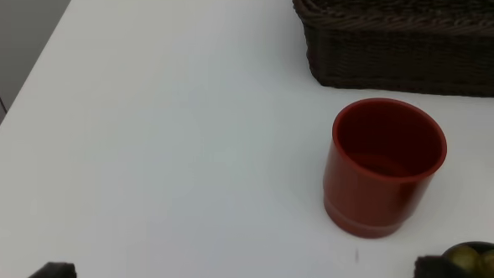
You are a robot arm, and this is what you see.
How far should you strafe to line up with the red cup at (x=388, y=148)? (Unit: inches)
right: 5.1 in
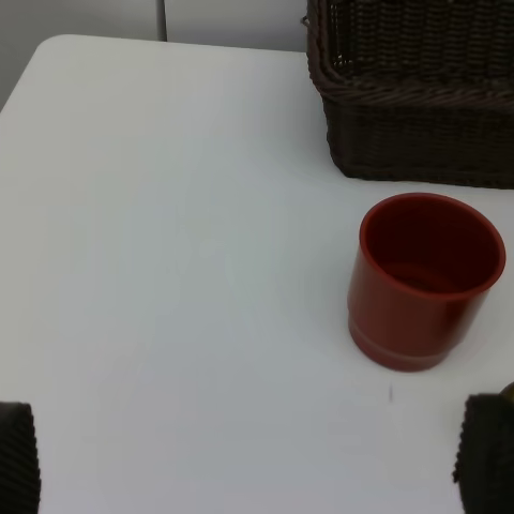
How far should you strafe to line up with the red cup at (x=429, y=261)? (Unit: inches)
right: 5.1 in
